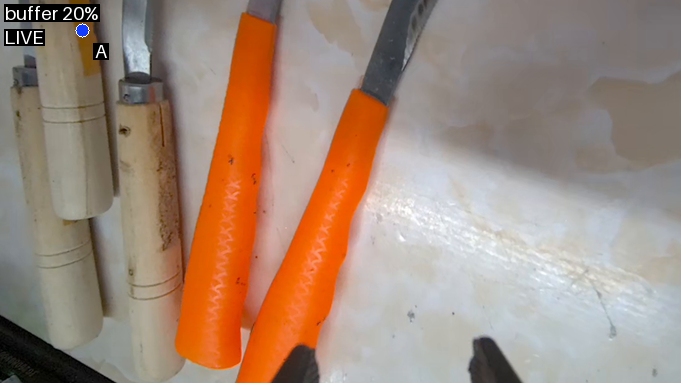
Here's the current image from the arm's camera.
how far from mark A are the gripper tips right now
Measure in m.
0.188
